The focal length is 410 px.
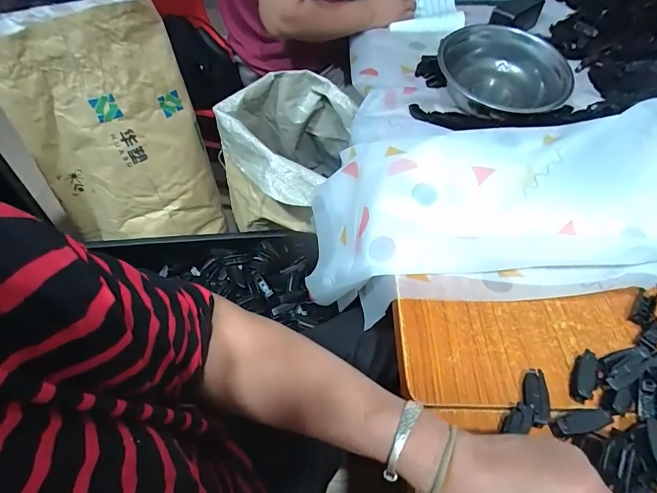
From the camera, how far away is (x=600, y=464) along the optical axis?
1.069ft

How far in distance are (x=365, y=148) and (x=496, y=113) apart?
8.14 inches

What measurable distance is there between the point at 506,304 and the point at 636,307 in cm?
13.4

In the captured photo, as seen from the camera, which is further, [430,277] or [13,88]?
[13,88]

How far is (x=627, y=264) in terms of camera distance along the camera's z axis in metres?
0.445

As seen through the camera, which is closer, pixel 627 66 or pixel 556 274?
pixel 556 274

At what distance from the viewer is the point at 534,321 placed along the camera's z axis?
0.422m

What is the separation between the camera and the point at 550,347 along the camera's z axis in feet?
1.328

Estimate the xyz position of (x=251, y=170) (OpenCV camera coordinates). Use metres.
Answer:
(-0.137, -0.134, 0.722)

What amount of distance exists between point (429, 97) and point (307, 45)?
0.962 feet

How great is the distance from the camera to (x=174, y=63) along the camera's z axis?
0.743 metres

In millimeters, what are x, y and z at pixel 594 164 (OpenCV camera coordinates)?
(293, -91, 449)

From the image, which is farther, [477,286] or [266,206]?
[266,206]

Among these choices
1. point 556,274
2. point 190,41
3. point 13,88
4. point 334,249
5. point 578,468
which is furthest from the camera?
point 190,41

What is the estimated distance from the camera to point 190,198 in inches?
34.58

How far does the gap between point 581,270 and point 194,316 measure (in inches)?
16.17

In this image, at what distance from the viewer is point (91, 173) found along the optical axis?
2.561 ft

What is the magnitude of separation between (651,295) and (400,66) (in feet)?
1.712

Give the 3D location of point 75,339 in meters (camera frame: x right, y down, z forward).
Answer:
(-0.125, 0.046, 0.201)

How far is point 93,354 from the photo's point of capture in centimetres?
21.1

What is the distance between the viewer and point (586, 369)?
374 mm

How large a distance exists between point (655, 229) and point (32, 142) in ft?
3.127

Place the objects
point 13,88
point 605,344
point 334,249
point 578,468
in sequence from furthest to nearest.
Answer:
point 13,88, point 334,249, point 605,344, point 578,468
